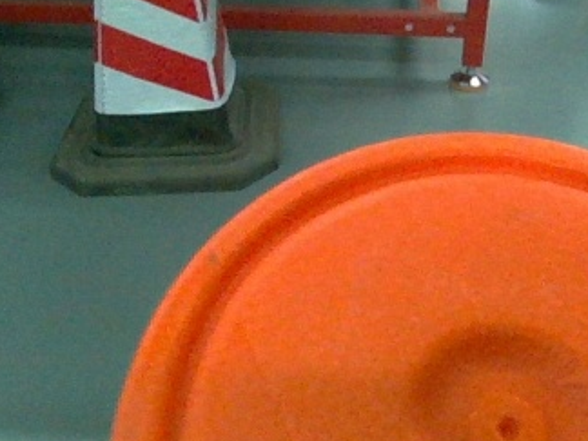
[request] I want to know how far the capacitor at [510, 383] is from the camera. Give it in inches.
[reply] around 3.0 inches
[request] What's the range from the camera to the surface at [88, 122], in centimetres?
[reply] around 131.8 centimetres
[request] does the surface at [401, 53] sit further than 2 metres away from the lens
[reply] no
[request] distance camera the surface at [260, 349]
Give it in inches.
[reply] around 3.2 inches
